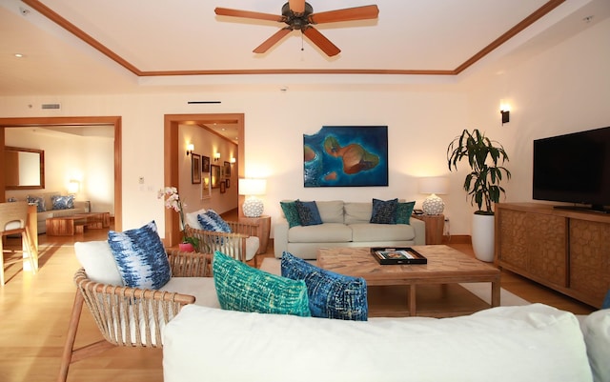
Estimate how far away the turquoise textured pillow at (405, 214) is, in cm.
446.9
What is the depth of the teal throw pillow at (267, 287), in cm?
101.6
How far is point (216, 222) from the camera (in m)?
3.266
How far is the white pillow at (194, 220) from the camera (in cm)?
312.1
